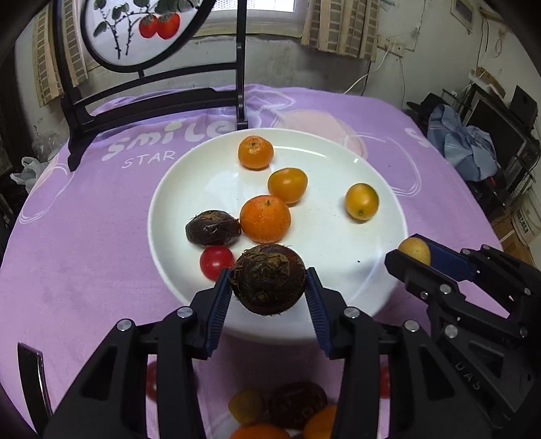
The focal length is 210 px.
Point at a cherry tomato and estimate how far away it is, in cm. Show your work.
Pixel: (216, 262)
Opposite edges: (201, 271), (229, 249)
Apparent size = √((229 − 201)² + (271 − 249)²) = 36 px
Physical size ≈ 2.7 cm
Distance = focal length × physical size / apparent size = 210 × 2.7 / 36 = 15.8 cm
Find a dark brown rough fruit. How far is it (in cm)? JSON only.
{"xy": [268, 279], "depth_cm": 10.5}
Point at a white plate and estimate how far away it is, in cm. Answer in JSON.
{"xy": [338, 162], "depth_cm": 25.1}
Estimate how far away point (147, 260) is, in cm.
17.4
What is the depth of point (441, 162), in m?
0.31
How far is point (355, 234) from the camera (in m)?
0.20
